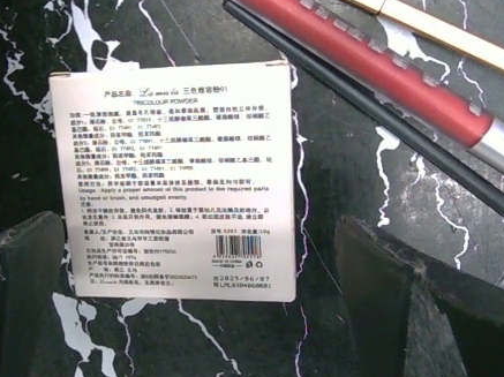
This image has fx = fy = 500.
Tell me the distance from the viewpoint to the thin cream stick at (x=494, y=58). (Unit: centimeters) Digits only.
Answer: 14.9
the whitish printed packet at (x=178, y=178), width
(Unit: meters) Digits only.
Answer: 0.085
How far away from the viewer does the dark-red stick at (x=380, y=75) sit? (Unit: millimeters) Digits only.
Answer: 151
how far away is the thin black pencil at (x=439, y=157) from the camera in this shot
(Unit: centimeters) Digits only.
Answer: 16.0
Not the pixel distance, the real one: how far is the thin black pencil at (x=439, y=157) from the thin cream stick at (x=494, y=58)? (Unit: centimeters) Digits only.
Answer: 3.4
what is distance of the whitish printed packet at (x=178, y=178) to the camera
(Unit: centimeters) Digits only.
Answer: 17.8
